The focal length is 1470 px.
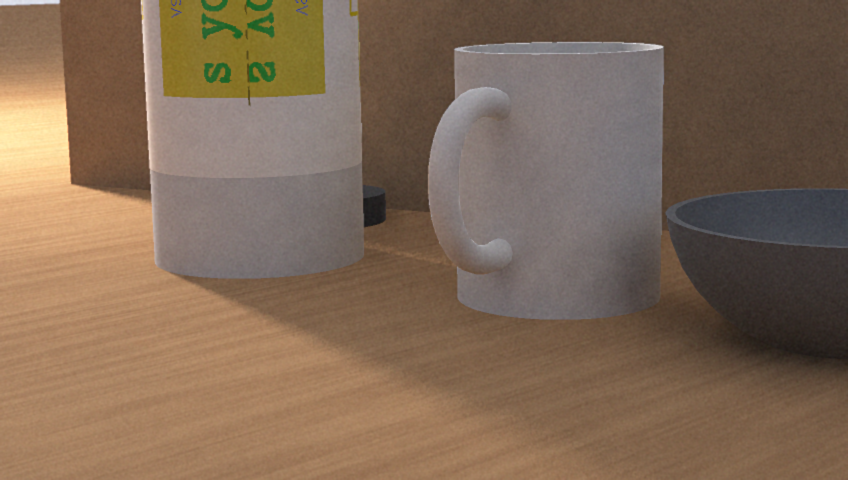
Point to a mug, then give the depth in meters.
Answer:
(552, 178), 0.494 meters

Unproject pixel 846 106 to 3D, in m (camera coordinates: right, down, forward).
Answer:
(0.177, -0.056, 0.616)

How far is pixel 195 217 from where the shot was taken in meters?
0.58

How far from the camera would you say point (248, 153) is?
0.57 metres

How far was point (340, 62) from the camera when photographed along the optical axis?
583 mm

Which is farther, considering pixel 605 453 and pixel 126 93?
pixel 126 93

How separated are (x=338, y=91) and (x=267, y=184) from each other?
0.156 ft

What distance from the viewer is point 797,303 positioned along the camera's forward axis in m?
0.42

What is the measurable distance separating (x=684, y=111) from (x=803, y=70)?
0.183ft

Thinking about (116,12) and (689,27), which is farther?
(116,12)

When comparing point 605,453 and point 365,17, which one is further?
point 365,17

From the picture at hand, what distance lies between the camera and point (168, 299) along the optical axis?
54.4cm

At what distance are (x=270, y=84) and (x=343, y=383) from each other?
17.2 cm

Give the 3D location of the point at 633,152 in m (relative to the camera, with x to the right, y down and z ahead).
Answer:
(0.071, -0.030, 0.500)

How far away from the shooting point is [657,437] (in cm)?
37.7

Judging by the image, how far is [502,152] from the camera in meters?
0.50

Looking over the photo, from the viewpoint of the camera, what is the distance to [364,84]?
2.401 feet

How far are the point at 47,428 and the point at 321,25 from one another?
232mm
